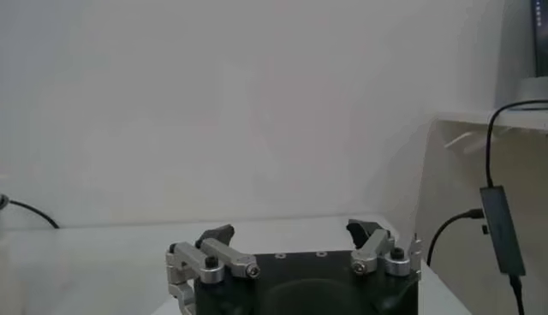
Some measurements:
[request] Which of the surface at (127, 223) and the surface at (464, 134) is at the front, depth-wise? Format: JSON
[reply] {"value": "surface at (464, 134)"}
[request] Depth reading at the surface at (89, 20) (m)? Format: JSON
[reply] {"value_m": 0.536}
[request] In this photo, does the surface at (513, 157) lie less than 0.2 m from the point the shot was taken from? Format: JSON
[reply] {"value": false}
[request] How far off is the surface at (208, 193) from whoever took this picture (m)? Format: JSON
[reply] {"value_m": 0.616}
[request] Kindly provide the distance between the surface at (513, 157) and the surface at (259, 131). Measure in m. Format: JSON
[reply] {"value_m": 0.445}
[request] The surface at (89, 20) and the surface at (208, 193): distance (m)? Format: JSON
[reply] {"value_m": 0.406}
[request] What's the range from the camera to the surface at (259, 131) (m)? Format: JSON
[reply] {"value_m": 0.585}
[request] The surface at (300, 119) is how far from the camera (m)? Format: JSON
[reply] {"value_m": 0.579}
